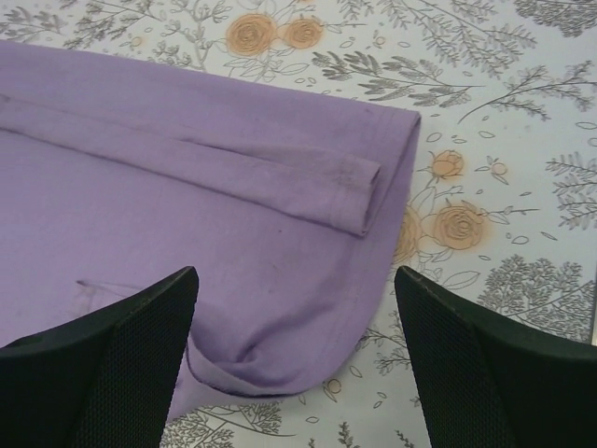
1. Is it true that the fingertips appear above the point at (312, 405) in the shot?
yes
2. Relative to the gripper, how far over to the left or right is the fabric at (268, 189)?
left by 1.8 cm
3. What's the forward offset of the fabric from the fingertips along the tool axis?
8.6 cm
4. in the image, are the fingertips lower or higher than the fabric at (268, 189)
lower
